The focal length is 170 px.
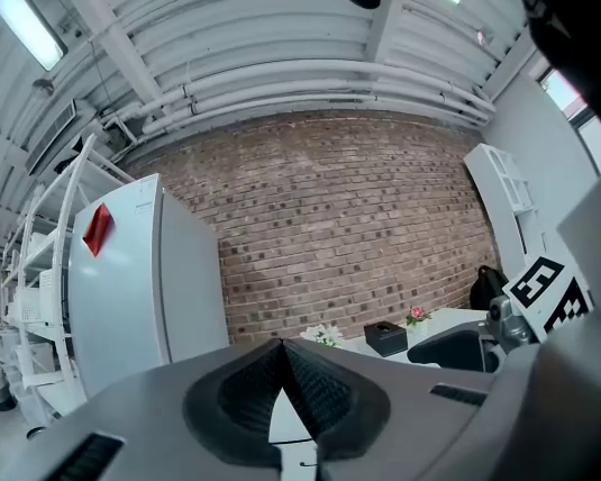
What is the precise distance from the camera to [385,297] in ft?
3.16

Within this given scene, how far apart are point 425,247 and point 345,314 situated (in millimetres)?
739

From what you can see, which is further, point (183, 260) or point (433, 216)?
point (433, 216)

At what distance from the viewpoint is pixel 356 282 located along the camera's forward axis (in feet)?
3.21

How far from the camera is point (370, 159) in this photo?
123.3 cm

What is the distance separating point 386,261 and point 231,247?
975 millimetres

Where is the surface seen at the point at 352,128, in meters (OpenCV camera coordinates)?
(0.451, -0.962, 1.319)

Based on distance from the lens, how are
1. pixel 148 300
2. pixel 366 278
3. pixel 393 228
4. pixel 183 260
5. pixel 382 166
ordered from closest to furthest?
pixel 148 300, pixel 183 260, pixel 366 278, pixel 393 228, pixel 382 166

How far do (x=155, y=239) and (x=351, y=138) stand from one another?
146.9 cm

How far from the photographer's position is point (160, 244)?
42.0 centimetres

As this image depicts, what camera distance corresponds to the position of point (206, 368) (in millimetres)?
53

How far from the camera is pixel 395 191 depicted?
3.832 ft

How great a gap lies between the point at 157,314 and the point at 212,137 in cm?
144.3

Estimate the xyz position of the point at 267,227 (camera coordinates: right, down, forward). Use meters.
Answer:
(-0.200, -0.081, 1.036)

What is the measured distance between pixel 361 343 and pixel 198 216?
1.27 m

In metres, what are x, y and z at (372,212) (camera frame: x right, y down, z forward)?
(0.481, -0.188, 1.105)

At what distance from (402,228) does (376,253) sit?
28.1 centimetres

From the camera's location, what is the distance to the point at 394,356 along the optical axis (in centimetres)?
56.2

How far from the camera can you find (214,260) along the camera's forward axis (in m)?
0.83

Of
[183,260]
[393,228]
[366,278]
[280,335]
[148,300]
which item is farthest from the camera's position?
[393,228]

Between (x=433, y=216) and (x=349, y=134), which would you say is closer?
(x=433, y=216)

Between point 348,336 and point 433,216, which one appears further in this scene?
point 433,216

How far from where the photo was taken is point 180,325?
0.43 metres
